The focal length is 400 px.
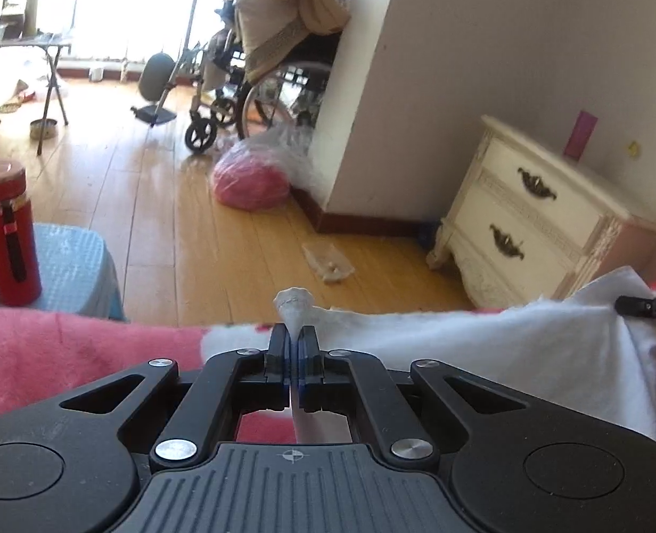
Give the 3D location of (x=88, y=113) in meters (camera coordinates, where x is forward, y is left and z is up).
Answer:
(1.663, 1.219, 0.774)

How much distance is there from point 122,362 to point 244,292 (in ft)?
2.666

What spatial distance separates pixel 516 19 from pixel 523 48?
11.1 centimetres

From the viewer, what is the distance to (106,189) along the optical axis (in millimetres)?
1194

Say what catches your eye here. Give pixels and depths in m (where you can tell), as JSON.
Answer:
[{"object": "white cloth", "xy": [480, 343]}, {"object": "pink blanket", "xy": [0, 370], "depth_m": 0.154}]

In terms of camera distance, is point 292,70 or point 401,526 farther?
point 292,70

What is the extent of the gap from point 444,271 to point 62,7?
2673 millimetres

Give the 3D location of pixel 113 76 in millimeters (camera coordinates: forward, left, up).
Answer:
(2144, 1408, 1253)

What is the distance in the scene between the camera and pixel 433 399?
0.283 feet

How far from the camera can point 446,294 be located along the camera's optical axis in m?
1.244

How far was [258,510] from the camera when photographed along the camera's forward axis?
5.1cm

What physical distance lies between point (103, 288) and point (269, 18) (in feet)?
3.410

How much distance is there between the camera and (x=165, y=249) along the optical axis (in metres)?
1.040

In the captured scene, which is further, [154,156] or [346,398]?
[154,156]

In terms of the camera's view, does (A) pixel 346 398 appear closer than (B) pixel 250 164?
Yes

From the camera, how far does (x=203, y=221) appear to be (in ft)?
3.933

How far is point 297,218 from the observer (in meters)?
1.374

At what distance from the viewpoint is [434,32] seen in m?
1.009
